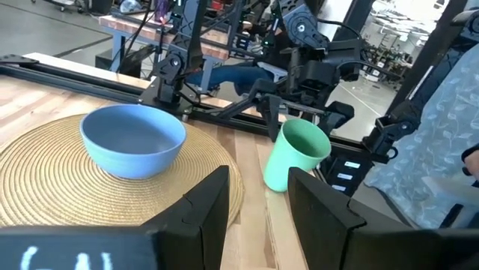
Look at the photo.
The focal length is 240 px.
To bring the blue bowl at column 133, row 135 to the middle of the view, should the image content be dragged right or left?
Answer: right
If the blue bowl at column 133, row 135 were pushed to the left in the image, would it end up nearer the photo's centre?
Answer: no
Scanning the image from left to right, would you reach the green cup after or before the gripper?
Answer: after
